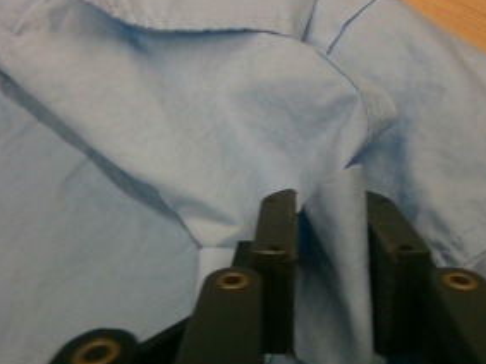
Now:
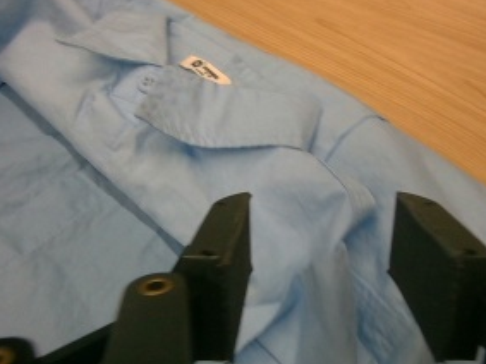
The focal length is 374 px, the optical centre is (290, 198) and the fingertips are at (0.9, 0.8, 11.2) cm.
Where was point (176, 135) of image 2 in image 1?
[108, 10]
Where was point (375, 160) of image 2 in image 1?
[395, 51]
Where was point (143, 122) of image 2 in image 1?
out of view
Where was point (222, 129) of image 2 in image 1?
[177, 6]
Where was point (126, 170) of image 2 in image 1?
[35, 64]
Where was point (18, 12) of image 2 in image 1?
out of view
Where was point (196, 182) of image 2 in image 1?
[143, 81]
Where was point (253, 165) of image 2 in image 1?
[224, 60]
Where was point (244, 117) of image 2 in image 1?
out of view
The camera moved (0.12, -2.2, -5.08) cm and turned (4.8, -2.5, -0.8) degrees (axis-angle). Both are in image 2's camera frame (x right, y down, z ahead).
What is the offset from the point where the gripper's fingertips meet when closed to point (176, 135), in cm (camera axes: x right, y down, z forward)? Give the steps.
Same point in image 1: (108, 10)
Lens distortion: small
Without the rotation = (108, 10) rotated by (-4.8, 2.5, 0.8) degrees = (136, 49)
Parallax in y = 49 − 135 = -86 px
Pixels from centre = 49 − 198 = -149 px
Depth = (focal length × move down − pixels from centre × move ahead) / parallax = (374 × (-2.2) − (-149) × (-5.08)) / (-86) = (-822.8 − 756.92) / (-86) = -1579.72 / (-86) = 18.4 cm
Right of the camera = (x − centre x) × depth / focal length = (176 − 290) × 18.4 / 374 = -5.6 cm
Down from the camera = (y − centre y) × depth / focal length = (135 − 198) × 18.4 / 374 = -3.1 cm
From the fingertips = (right, down, depth) − fingertips = (-5.6, -3.1, 18.4) − (0.9, 0.8, 11.2) = (-6.5, -3.9, 7.2) cm
Would the fingertips close on that exact spot? no
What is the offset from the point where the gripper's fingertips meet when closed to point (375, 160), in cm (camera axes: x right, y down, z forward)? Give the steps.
Same point in image 1: (395, 51)
Lens distortion: small
Without the rotation = (395, 51) rotated by (-4.8, 2.5, 0.8) degrees = (411, 86)
Parallax in y = 86 − 160 = -74 px
Pixels from centre = 86 − 198 = -112 px
Depth = (focal length × move down − pixels from centre × move ahead) / parallax = (374 × (-2.2) − (-112) × (-5.08)) / (-74) = (-822.8 − 568.96) / (-74) = -1391.76 / (-74) = 18.8 cm
Right of the camera = (x − centre x) × depth / focal length = (375 − 290) × 18.8 / 374 = 4.3 cm
Down from the camera = (y − centre y) × depth / focal length = (160 − 198) × 18.8 / 374 = -1.9 cm
From the fingertips = (right, down, depth) − fingertips = (4.3, -1.9, 18.8) − (0.9, 0.8, 11.2) = (3.4, -2.7, 7.6) cm
Would the fingertips close on that exact spot? no
